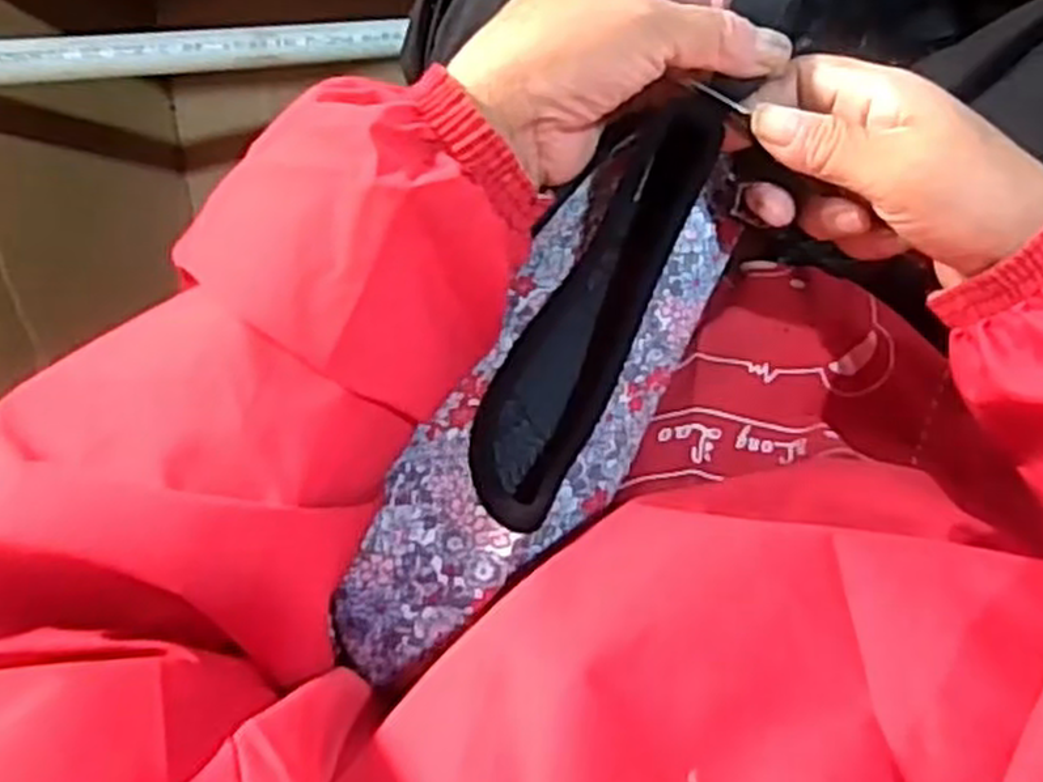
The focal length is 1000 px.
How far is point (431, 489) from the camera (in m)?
0.34
